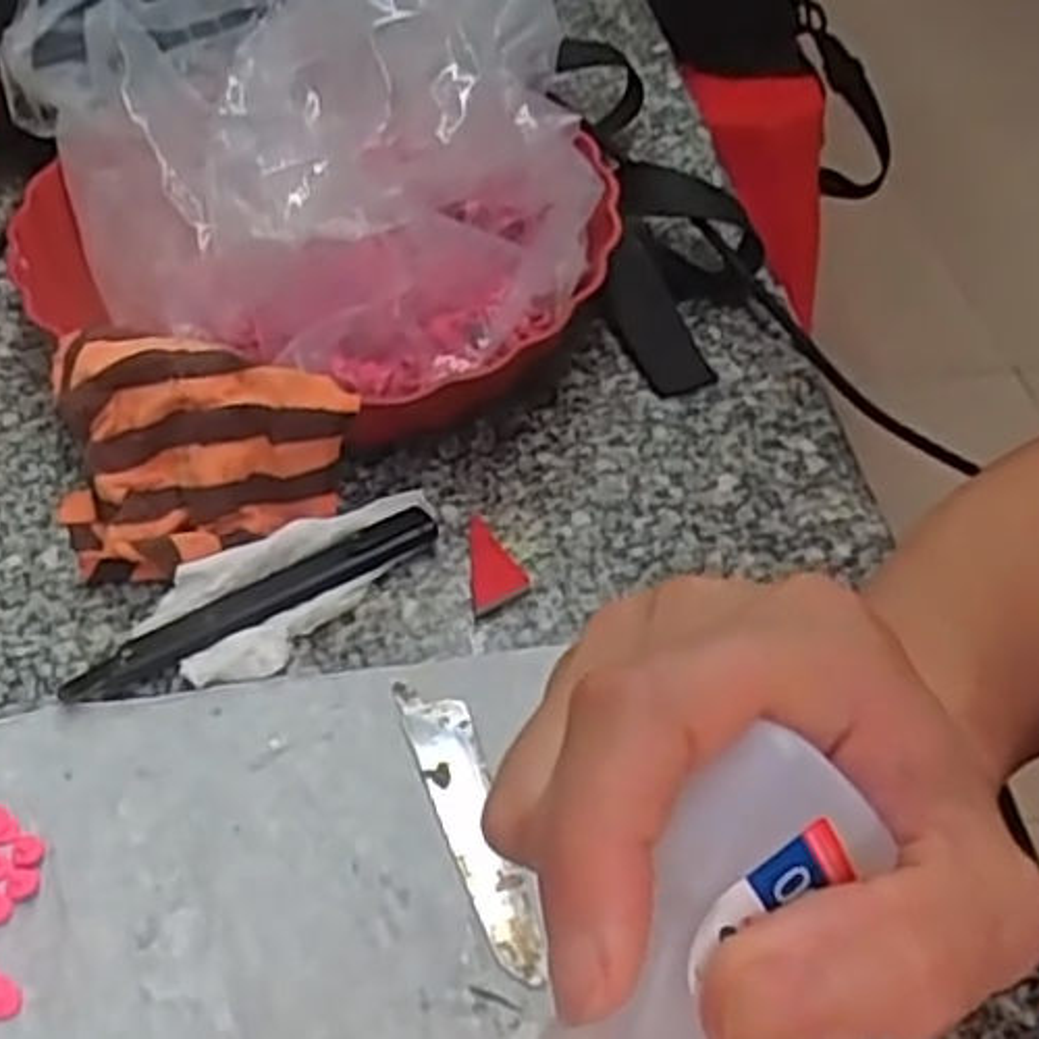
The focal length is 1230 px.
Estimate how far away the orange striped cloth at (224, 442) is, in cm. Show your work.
Opposite edges: (55, 402), (360, 402)
Physical span parallel to the image plane ≈ 11.1 cm
Apparent span = 360 − 55 = 305 px
Depth = focal length × physical span / apparent span = 1230 × 11.1 / 305 = 44.8 cm
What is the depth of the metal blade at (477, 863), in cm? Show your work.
Opposite edges: (415, 690), (530, 988)
Physical span parallel to the image plane ≈ 9.7 cm
Apparent span = √((530 − 415)² + (988 − 690)²) = 319 px
Depth = focal length × physical span / apparent span = 1230 × 9.7 / 319 = 37.4 cm
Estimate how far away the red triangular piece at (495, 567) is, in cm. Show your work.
Opposite edges: (476, 516), (486, 616)
Physical span parallel to the image plane ≈ 3.6 cm
Apparent span = √((486 − 476)² + (616 − 516)²) = 100 px
Depth = focal length × physical span / apparent span = 1230 × 3.6 / 100 = 44.3 cm
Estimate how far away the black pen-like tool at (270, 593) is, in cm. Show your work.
Opposite edges: (57, 698), (433, 521)
Physical span parallel to the image plane ≈ 14.2 cm
Apparent span = √((433 − 57)² + (698 − 521)²) = 416 px
Depth = focal length × physical span / apparent span = 1230 × 14.2 / 416 = 42.0 cm
